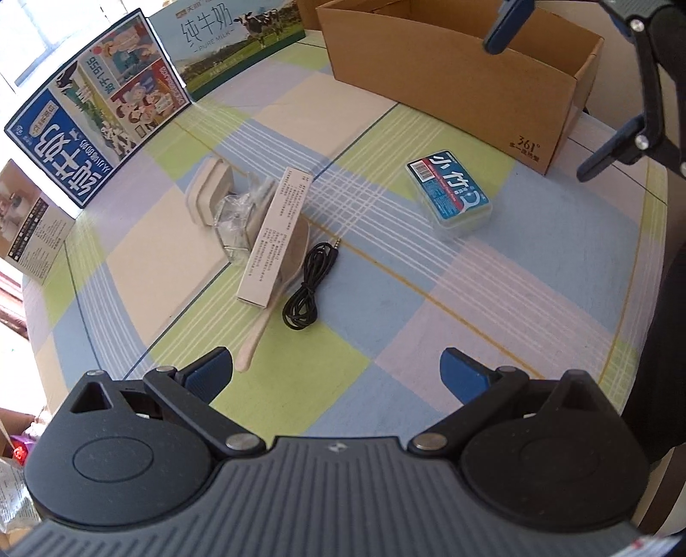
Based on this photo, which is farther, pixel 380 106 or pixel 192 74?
pixel 192 74

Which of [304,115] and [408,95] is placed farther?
[304,115]

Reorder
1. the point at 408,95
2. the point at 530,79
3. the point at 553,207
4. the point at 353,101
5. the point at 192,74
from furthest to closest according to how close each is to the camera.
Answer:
the point at 192,74
the point at 353,101
the point at 408,95
the point at 553,207
the point at 530,79

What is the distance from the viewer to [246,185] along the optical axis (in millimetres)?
357

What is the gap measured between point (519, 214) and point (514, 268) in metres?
0.062

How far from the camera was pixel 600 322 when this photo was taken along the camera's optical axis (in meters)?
0.213

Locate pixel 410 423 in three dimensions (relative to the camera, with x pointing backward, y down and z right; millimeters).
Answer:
(-216, 113, 55)

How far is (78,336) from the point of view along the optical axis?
12.15 inches

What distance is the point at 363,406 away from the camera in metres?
0.229

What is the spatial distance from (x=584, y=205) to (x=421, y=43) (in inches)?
9.71

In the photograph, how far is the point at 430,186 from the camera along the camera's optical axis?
0.272 m

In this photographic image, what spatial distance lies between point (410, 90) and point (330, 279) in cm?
25.6

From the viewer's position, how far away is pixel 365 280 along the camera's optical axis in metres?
0.275

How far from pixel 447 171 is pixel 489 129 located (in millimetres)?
95

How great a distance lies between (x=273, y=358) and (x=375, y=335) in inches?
3.44

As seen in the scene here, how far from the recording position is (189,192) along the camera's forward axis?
0.947 ft

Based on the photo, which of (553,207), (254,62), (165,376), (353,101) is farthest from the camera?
(254,62)

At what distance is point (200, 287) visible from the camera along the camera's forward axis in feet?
0.999

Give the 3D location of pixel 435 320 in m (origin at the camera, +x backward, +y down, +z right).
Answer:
(-0.249, 0.039, 0.080)

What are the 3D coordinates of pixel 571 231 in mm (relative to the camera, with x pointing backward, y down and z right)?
(-256, -41, 234)

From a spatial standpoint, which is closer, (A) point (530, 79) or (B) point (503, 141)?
(A) point (530, 79)

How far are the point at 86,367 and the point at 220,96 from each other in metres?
0.477

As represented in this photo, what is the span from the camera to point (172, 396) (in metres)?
0.073
